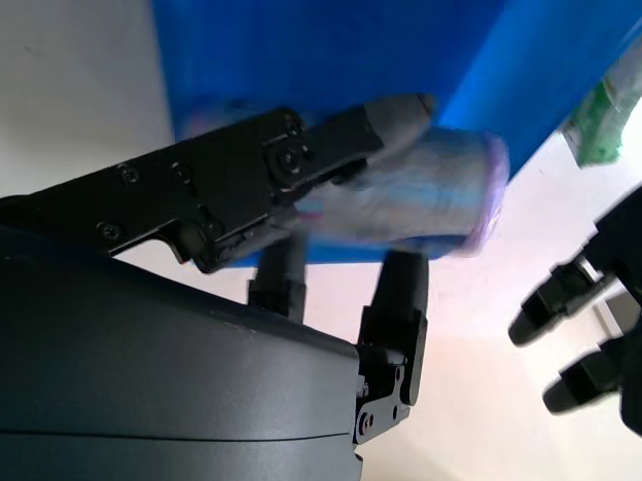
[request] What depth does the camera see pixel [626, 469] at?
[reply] Maybe 0.870 m.
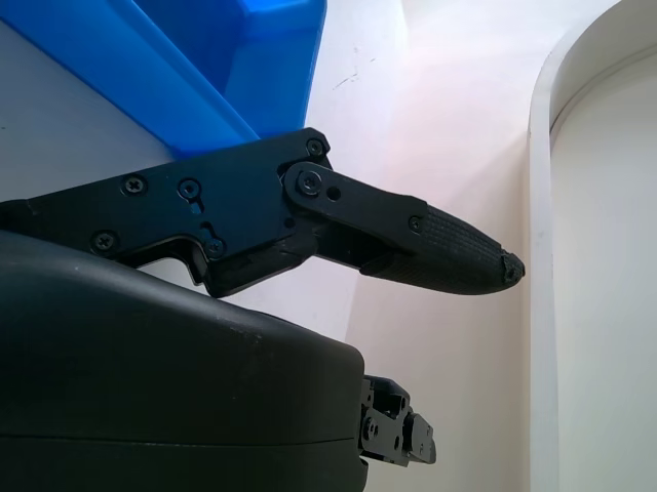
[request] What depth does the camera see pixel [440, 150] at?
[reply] Maybe 0.937 m.
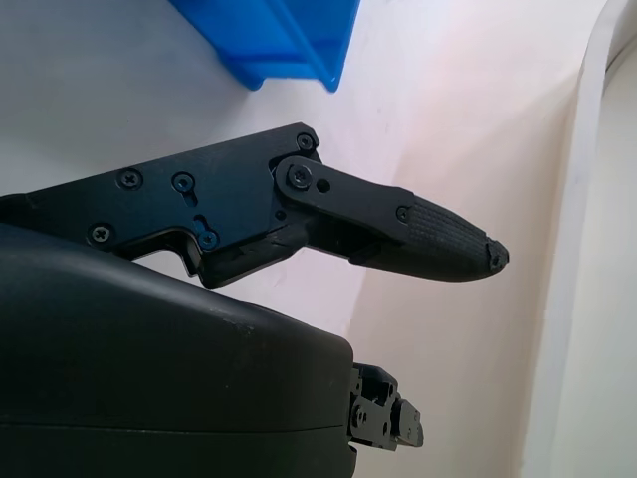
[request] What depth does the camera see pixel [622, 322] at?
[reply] Maybe 0.653 m.
